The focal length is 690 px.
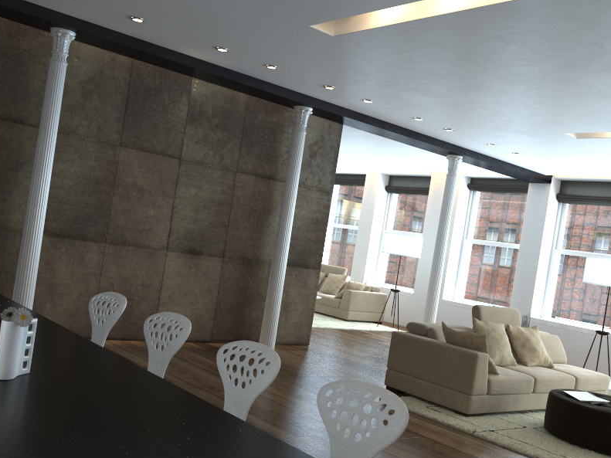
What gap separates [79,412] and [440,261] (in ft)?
27.9

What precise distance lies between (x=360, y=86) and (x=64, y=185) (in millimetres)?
3144

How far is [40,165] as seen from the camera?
6140 mm

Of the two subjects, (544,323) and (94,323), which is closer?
(94,323)

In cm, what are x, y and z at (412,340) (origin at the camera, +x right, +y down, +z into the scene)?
(102, 107, 655)

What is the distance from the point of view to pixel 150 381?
7.94 feet

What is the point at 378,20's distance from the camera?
5234 millimetres

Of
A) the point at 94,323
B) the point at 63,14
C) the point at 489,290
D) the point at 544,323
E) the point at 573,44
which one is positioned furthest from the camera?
the point at 489,290

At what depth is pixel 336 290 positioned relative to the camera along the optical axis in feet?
43.9

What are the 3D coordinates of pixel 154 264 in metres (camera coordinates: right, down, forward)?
(-1.63, 0.38, 7.30)

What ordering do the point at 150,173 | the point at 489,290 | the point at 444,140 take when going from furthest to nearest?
1. the point at 489,290
2. the point at 444,140
3. the point at 150,173

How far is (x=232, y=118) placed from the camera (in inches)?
307

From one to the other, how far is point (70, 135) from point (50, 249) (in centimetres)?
113

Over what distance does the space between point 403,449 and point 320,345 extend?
4356 mm

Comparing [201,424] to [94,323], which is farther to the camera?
[94,323]

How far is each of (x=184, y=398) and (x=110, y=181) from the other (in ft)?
16.4

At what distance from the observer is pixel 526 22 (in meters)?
4.71

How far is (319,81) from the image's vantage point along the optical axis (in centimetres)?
719

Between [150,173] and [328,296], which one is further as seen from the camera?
[328,296]

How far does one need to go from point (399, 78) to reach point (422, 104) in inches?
40.7

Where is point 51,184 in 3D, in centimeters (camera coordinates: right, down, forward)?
(-245, -43, 651)

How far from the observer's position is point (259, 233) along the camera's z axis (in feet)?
26.9

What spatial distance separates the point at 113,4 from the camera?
5.57m
